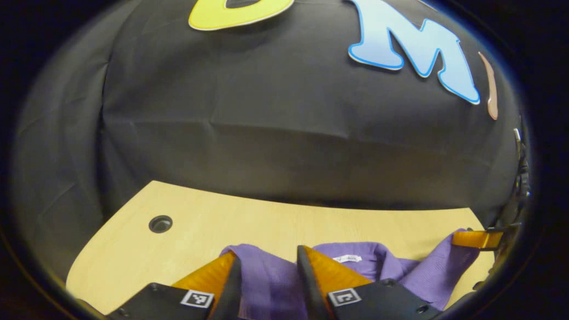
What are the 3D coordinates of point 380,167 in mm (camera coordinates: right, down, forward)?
(225, 16, 365)

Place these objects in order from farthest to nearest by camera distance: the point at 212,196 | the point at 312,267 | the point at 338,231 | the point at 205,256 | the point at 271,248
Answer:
1. the point at 212,196
2. the point at 338,231
3. the point at 271,248
4. the point at 205,256
5. the point at 312,267

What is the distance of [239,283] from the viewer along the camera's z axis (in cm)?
8.6

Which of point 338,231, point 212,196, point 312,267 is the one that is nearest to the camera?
point 312,267

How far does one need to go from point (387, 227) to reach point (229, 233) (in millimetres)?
371

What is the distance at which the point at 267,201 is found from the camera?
448 millimetres

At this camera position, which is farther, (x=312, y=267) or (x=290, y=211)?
(x=290, y=211)

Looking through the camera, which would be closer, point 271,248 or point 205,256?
point 205,256

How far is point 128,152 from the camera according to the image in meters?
0.493

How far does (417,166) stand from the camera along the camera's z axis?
0.348 m

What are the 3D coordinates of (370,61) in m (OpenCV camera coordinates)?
(0.183, -0.234, 0.276)

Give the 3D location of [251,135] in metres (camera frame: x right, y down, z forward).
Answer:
(-0.074, -0.064, 0.385)

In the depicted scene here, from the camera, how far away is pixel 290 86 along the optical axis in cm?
33.4

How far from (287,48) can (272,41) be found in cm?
3.9

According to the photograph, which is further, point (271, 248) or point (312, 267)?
point (271, 248)

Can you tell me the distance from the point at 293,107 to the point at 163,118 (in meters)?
0.376

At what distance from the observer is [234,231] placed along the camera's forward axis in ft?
1.028

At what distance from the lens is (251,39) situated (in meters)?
0.303

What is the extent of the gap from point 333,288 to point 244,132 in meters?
0.369

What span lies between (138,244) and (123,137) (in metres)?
0.528

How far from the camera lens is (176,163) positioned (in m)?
0.460

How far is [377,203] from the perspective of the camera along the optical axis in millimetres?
420

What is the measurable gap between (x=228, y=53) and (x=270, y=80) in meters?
0.135
